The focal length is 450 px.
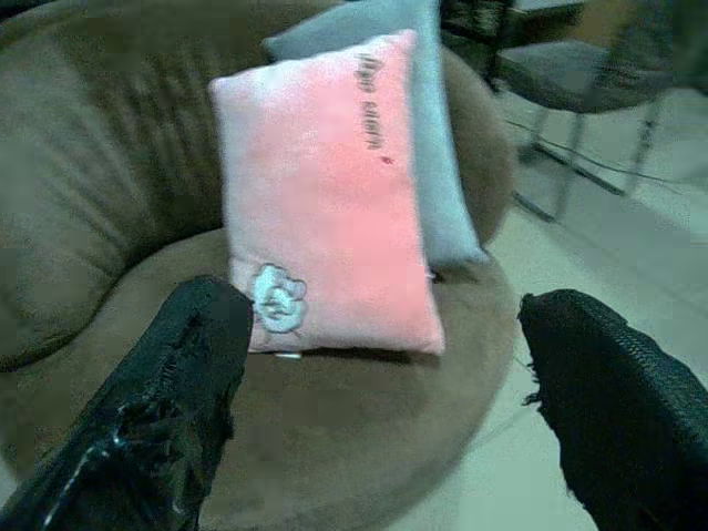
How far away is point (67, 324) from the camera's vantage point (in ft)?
2.027

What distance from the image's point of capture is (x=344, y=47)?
646 mm

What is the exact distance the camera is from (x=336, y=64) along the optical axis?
0.561 meters

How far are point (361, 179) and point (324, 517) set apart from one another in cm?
40.1

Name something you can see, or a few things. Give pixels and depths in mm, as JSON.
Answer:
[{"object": "pink pillow", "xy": [331, 211], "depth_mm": 532}]

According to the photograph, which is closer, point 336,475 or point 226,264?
point 336,475

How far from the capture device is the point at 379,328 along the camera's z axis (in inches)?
21.08

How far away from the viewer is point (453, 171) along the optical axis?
66.9 cm

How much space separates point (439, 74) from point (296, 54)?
0.222 metres

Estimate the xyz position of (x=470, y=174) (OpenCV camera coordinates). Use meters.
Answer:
(0.187, -0.147, 0.730)

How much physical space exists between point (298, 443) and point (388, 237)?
0.261 m

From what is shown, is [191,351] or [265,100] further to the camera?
[265,100]

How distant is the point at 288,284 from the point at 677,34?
3.916 ft

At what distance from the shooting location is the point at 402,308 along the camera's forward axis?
53.6 cm

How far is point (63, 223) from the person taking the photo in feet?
2.029

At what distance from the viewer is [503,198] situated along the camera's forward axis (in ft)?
2.451

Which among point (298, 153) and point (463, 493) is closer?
point (298, 153)

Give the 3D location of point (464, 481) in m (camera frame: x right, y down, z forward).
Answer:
(0.210, 0.412, 0.862)
